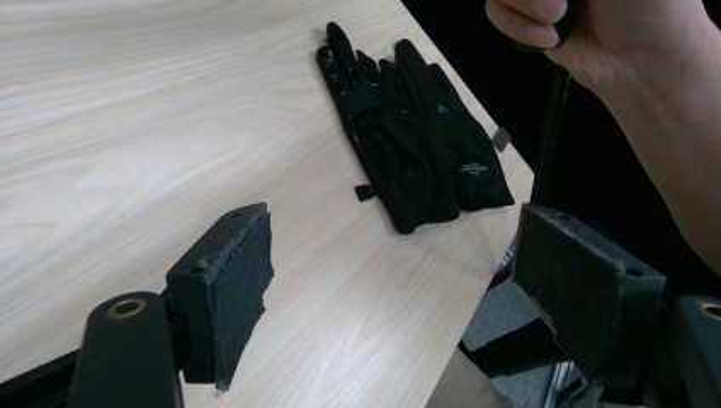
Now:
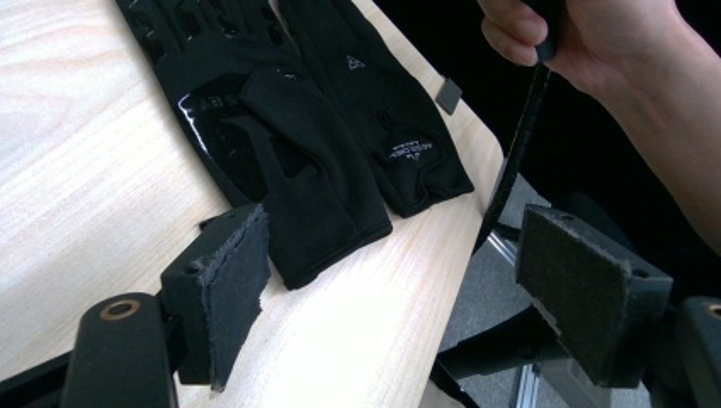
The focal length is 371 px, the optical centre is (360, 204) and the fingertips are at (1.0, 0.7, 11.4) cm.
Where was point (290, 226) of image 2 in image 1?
[403, 198]
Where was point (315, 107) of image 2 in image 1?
[418, 133]
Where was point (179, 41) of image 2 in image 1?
[349, 85]
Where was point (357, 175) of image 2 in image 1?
[441, 177]
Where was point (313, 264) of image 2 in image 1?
[415, 221]
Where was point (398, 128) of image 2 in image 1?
[466, 153]
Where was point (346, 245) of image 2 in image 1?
[433, 215]
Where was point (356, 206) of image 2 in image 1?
[439, 195]
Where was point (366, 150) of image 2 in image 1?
[446, 164]
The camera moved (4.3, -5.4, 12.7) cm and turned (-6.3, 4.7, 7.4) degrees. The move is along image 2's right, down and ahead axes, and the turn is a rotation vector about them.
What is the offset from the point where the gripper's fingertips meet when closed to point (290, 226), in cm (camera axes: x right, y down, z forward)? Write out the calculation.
Match in image 1: (403, 198)
Lens distortion: small
With the camera's turn undone = (403, 198) rotated by (6.3, -4.7, -7.4) degrees = (369, 154)
Shift in x = 369 - 290 = 79 px
Pixels from centre = 369 - 360 = 9 px
Depth = (focal length * move right - pixels from centre * move ahead) / shift = (371 * 4.3 - 9 * 12.7) / 79 = (1595.3 - 114.3) / 79 = 1481 / 79 = 18.7 cm
Right of the camera = (x - centre x) * depth / focal length = (290 - 360) * 18.7 / 371 = -3.5 cm
Down from the camera = (y - centre y) * depth / focal length = (226 - 204) * 18.7 / 371 = 1.1 cm
From the fingertips = (right, down, depth) - fingertips = (-3.5, 1.1, 18.7) - (1.0, 0.7, 11.4) = (-4.5, 0.4, 7.3) cm
Between the fingers? no
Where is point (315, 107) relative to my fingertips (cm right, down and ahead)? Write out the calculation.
Match in image 1: (418, 133)
Lens distortion: small
With the camera's turn undone = (418, 133) rotated by (6.3, -4.7, -7.4) degrees = (376, 85)
Shift in x = 376 - 315 = 61 px
Pixels from centre = 376 - 360 = 16 px
Depth = (focal length * move right - pixels from centre * move ahead) / shift = (371 * 4.3 - 16 * 12.7) / 61 = (1595.3 - 203.2) / 61 = 1392.1 / 61 = 22.8 cm
Right of the camera = (x - centre x) * depth / focal length = (315 - 360) * 22.8 / 371 = -2.8 cm
Down from the camera = (y - centre y) * depth / focal length = (107 - 204) * 22.8 / 371 = -6.0 cm
From the fingertips = (right, down, depth) - fingertips = (-2.8, -6.0, 22.8) - (1.0, 0.7, 11.4) = (-3.8, -6.7, 11.4) cm
Between the fingers? no
